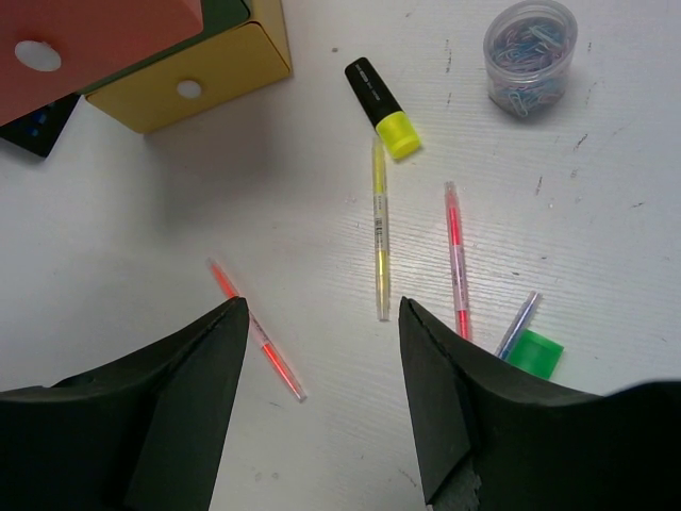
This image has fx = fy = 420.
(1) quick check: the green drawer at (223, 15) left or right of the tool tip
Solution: left
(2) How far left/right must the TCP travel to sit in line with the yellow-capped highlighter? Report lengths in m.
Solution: right by 0.048 metres
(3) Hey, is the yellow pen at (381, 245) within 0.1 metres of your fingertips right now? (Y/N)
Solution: N
